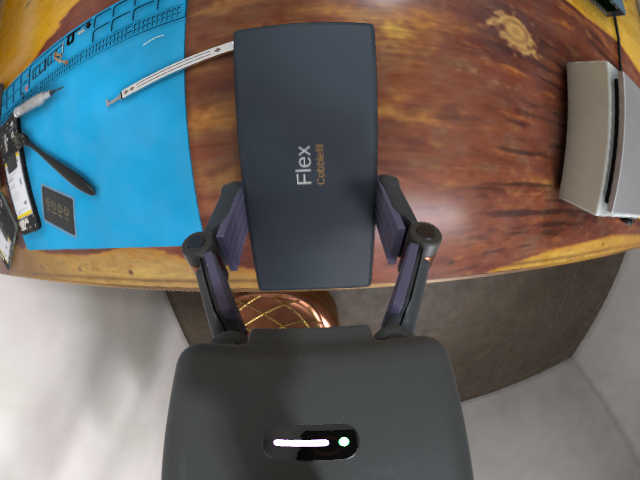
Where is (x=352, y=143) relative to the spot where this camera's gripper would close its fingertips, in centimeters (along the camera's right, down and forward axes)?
(2.1, -2.8, -1.6)

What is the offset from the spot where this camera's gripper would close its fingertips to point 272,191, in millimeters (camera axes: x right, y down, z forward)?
(-19, -6, -7)

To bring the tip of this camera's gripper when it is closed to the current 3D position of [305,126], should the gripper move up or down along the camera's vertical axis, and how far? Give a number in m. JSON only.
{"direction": "up", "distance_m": 0.036}

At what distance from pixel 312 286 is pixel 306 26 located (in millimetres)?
144

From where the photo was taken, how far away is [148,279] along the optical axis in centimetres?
22.5

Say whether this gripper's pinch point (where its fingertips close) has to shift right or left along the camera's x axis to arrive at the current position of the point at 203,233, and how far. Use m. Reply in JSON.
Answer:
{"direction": "left", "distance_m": 0.045}

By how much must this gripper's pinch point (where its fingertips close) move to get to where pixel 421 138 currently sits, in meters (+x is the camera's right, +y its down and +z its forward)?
(0.083, -0.059, 0.040)

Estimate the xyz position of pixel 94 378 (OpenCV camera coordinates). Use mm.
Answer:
(-802, 493, 557)

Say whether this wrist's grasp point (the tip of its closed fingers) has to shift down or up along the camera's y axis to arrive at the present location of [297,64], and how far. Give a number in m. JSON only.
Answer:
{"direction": "up", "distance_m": 0.065}

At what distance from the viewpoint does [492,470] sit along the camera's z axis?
1071mm

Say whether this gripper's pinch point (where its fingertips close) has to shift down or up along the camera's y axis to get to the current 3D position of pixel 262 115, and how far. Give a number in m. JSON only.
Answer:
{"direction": "up", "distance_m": 0.041}

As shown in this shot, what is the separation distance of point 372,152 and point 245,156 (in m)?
0.064

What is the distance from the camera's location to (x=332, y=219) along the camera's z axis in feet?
0.444

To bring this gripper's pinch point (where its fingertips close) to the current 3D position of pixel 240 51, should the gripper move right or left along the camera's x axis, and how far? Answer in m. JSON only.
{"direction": "left", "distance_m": 0.034}

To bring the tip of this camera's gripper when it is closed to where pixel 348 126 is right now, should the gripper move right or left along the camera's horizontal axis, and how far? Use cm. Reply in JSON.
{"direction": "right", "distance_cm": 1.9}

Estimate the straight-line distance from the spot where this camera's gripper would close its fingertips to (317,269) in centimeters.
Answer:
3.9

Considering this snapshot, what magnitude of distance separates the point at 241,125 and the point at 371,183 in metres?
0.072

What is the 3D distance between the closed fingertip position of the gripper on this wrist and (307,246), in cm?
2.4

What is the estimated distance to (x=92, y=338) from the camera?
0.602 m

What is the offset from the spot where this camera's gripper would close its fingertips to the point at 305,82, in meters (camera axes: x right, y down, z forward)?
(-0.002, -0.056, -0.030)
